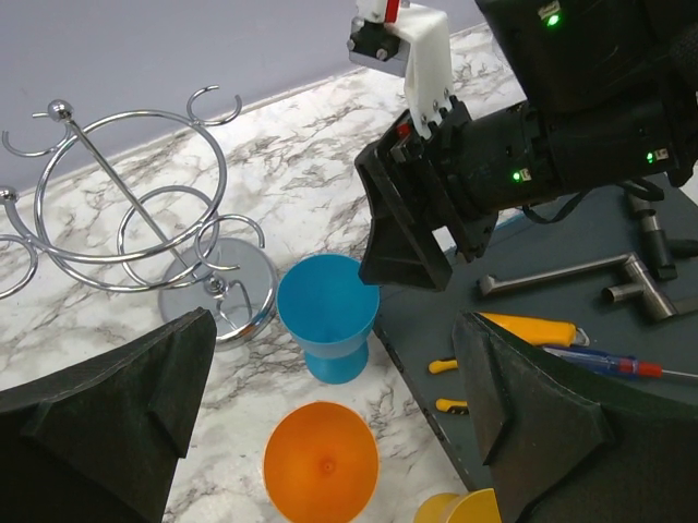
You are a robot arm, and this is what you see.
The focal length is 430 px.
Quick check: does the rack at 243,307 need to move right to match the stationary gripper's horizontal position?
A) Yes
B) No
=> A
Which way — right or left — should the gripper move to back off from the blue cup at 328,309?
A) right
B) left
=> A
